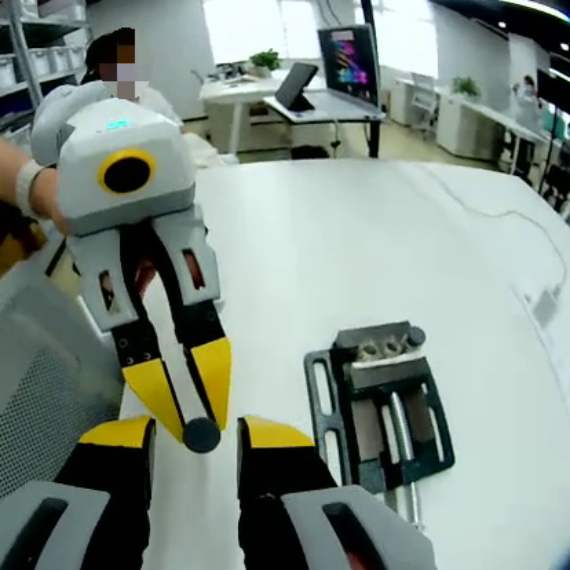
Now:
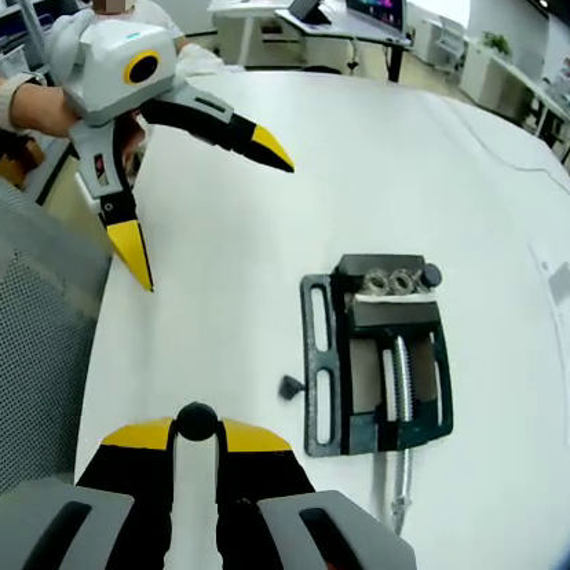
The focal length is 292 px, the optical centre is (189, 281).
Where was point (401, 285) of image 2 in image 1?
[391, 349]
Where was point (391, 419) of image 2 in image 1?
[395, 461]
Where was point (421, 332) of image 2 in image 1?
[414, 385]
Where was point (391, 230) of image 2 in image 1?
[380, 303]
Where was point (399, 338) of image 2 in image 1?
[394, 393]
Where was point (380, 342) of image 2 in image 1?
[378, 400]
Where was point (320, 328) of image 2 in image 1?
[324, 396]
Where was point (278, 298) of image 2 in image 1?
[285, 374]
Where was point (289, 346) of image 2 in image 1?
[298, 414]
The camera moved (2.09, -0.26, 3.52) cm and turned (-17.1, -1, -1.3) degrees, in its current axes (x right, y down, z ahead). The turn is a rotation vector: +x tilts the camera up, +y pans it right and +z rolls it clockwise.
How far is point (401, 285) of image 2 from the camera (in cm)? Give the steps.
Same point in image 1: (391, 349)
Lens distortion: too large to triangulate
Depth by eye ≈ 17.6 cm
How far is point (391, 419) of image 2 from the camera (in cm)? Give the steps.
Same point in image 1: (395, 461)
Lens distortion: too large to triangulate
Depth by eye ≈ 15.0 cm
